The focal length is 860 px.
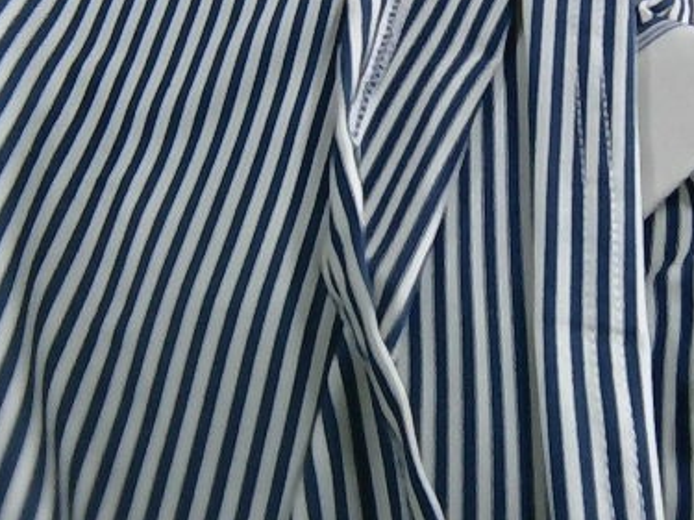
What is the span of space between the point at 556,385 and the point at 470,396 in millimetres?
19

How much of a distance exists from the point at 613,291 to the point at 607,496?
0.045 metres

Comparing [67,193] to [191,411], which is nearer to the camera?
[191,411]

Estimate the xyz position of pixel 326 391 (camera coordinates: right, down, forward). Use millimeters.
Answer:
(-4, 29, 192)

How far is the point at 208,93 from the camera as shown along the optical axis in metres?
0.224

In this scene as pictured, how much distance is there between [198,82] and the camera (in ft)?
0.739

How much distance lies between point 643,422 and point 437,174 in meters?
0.074

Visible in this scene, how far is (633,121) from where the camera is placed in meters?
0.203

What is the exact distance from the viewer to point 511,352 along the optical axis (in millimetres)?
192

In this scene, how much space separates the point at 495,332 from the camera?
0.635 feet

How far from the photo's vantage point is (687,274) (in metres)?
0.196

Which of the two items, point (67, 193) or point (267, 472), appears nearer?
point (267, 472)

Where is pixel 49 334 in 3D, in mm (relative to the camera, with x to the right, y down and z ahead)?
(-67, 16, 204)

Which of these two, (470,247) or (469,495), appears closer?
(469,495)

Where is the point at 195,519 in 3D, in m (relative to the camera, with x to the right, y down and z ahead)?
(-0.031, 0.054, 0.188)

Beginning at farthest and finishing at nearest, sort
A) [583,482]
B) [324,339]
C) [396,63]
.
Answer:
1. [396,63]
2. [324,339]
3. [583,482]

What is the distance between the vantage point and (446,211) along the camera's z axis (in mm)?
205

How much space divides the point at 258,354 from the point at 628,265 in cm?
8.7

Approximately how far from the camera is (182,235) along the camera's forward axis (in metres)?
0.210

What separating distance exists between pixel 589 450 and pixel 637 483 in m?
0.012

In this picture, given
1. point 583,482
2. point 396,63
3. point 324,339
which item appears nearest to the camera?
point 583,482

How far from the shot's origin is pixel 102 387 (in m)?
0.199

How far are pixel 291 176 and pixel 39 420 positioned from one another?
0.078m
